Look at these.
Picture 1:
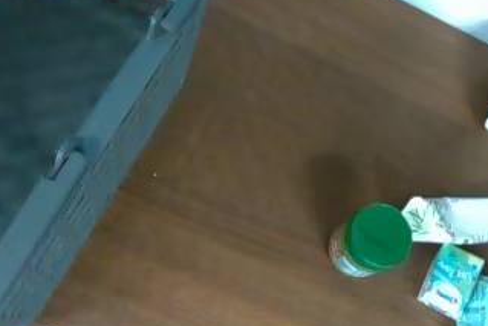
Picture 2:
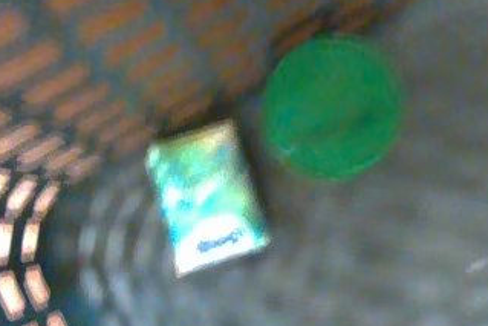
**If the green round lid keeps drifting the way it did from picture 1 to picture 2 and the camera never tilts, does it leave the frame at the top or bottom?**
Top.

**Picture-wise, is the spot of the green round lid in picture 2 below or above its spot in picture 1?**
Above.

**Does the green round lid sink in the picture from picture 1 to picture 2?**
No.

